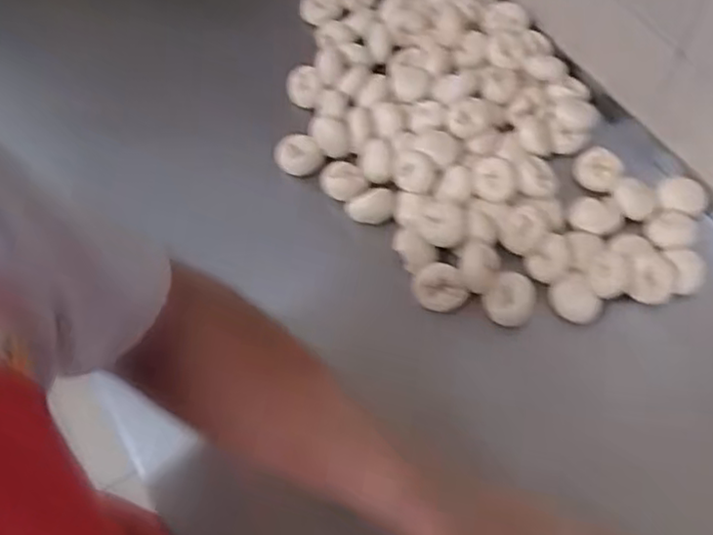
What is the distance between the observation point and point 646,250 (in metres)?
0.674

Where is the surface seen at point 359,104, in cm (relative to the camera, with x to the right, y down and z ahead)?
(0.4, -18.4, 79.5)

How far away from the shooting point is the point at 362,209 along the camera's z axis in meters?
0.729

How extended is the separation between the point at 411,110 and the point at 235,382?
42.4 cm

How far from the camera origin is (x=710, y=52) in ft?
2.600

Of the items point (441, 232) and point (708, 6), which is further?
point (708, 6)

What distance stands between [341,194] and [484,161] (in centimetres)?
15.4

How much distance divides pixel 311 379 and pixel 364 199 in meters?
0.301

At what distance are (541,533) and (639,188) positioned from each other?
1.351 feet

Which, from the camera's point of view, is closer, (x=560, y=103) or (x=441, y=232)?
(x=441, y=232)

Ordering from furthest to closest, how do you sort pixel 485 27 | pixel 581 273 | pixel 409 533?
pixel 485 27 > pixel 581 273 > pixel 409 533

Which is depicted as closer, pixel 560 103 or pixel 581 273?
pixel 581 273

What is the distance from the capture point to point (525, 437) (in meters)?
0.807

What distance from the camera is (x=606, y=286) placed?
656 millimetres

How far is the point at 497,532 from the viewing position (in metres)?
0.436

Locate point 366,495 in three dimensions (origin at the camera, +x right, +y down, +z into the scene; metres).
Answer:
(0.007, 0.152, 0.467)

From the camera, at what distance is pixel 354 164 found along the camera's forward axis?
2.536 ft

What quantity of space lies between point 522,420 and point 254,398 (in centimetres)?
43.1

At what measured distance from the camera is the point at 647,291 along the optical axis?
0.657 meters

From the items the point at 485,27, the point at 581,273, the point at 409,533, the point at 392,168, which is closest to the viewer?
the point at 409,533

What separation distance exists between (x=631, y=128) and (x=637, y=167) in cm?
4.5

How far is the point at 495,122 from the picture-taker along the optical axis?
2.566ft

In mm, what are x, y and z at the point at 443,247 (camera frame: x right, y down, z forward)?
(87, -20, 694)
